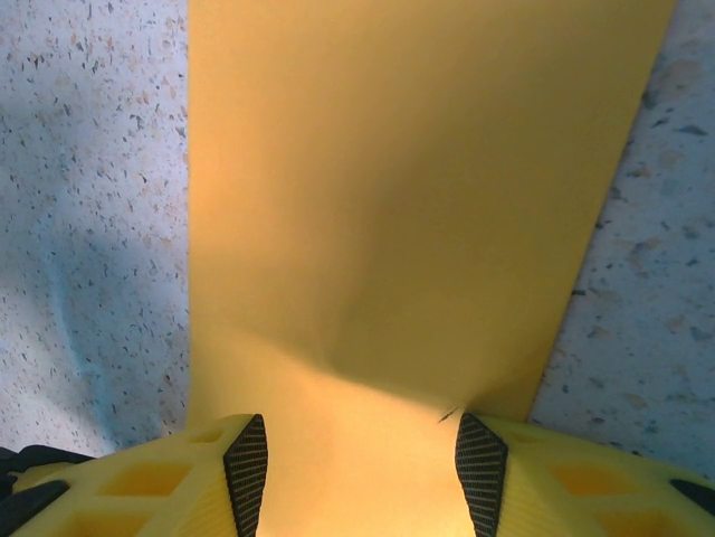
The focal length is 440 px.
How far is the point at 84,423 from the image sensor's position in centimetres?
19.4

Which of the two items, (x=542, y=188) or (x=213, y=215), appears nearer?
(x=542, y=188)

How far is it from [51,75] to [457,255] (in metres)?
0.138

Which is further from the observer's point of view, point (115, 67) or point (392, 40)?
point (115, 67)

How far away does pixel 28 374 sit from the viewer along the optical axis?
0.697 feet

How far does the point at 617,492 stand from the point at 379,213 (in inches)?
2.40

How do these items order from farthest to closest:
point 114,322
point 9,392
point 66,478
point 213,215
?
point 9,392 → point 114,322 → point 213,215 → point 66,478

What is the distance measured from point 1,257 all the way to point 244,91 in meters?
0.166

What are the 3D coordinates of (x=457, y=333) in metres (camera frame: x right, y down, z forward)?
(0.020, 0.012, 0.087)

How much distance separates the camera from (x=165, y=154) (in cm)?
11.8

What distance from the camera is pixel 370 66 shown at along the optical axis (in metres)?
0.081

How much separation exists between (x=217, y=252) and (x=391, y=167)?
57mm

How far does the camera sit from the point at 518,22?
0.221 feet

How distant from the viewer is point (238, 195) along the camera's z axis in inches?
4.24

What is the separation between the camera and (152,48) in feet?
0.359

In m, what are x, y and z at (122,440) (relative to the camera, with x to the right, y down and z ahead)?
(-0.097, 0.069, 0.178)

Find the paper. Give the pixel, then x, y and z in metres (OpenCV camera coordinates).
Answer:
[413,190], at (0.010, -0.016, 0.084)

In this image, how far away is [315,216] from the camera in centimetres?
9.7
